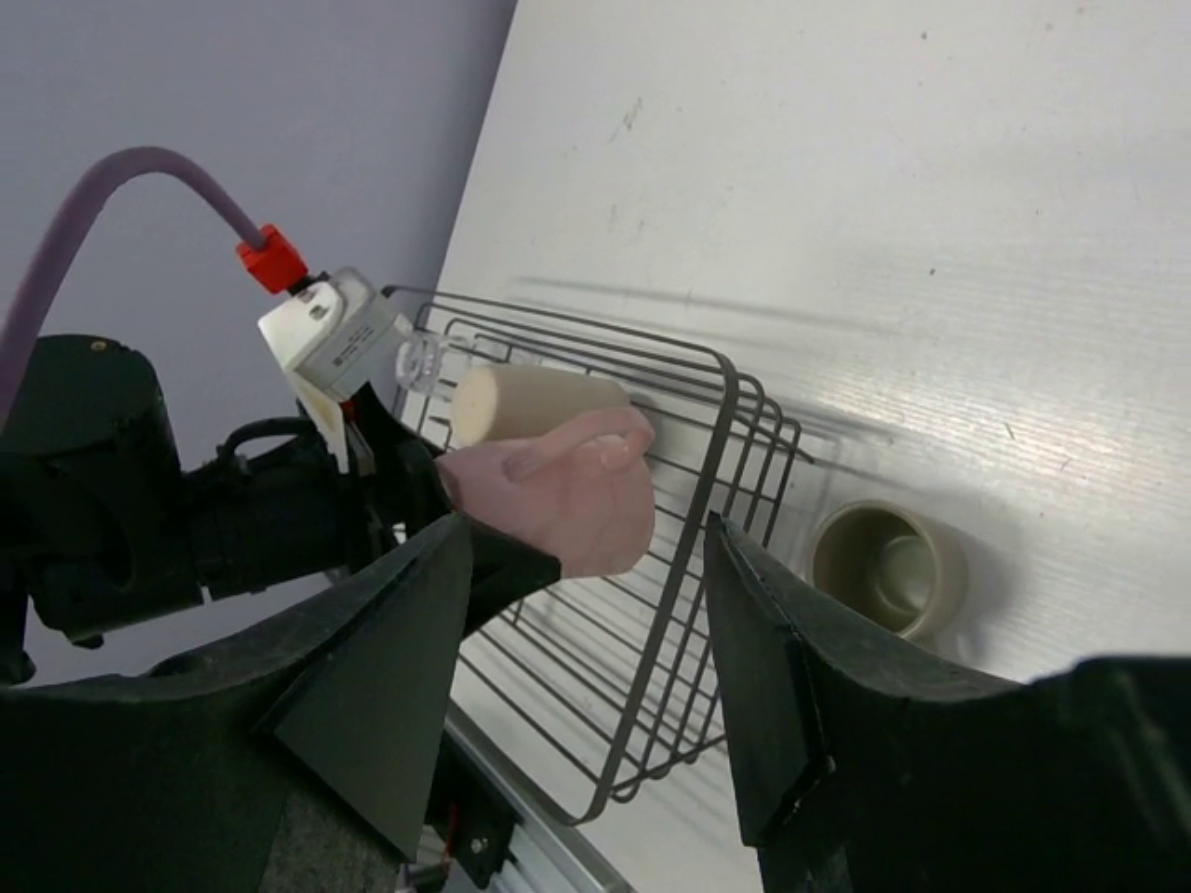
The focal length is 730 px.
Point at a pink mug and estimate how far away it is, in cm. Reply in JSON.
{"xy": [568, 492], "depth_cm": 37.2}
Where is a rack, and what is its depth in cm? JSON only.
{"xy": [598, 668], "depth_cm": 52.1}
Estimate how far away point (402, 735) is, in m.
0.103
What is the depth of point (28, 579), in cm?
26.5
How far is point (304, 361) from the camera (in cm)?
27.0
